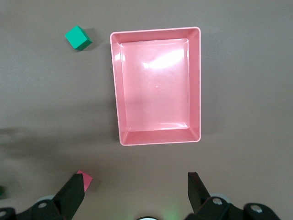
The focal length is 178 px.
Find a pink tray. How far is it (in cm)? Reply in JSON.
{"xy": [115, 87], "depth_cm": 50.6}
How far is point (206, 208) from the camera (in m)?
0.098
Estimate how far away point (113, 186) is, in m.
0.676
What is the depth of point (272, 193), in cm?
67.5
